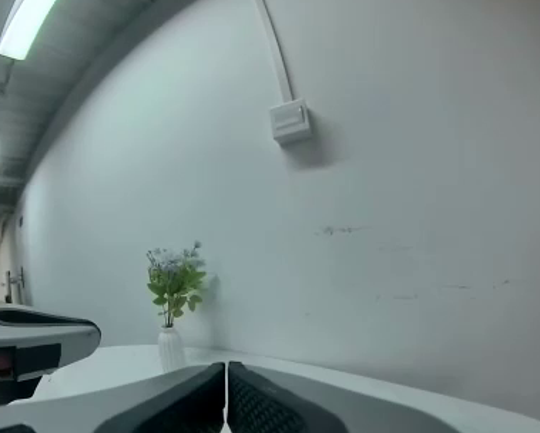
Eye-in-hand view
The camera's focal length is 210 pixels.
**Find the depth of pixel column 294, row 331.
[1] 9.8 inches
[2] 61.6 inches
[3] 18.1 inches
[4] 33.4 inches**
3

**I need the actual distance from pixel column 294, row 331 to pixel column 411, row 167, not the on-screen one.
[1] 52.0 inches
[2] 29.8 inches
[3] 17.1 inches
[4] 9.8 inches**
3

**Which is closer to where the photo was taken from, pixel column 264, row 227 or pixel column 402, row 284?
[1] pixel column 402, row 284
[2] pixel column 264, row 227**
1

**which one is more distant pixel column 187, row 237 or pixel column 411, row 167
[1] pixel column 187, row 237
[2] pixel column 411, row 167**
1

